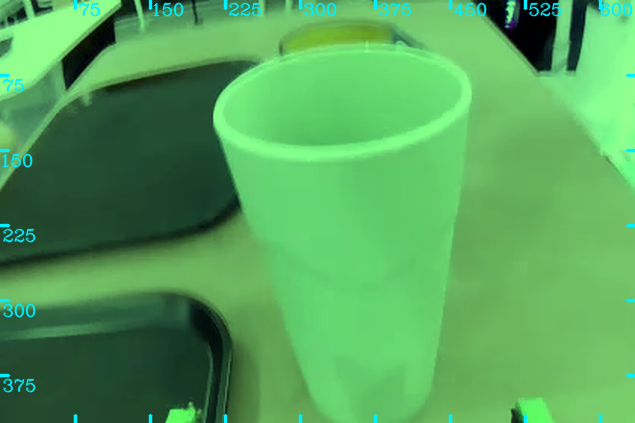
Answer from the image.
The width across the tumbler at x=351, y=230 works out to 7.2 cm.
